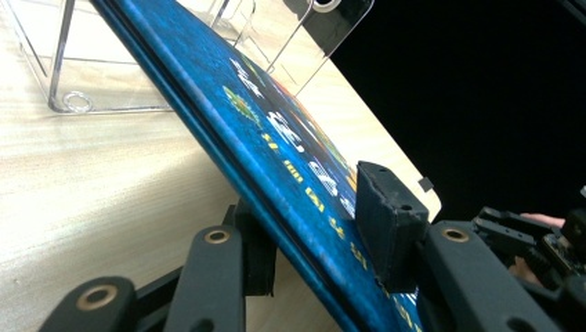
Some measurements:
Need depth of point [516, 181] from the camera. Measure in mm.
815
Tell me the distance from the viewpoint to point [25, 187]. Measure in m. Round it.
0.15
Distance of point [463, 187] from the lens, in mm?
900
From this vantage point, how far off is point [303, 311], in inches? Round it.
8
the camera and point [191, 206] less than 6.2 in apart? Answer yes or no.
no
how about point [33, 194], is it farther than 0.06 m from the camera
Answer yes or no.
yes
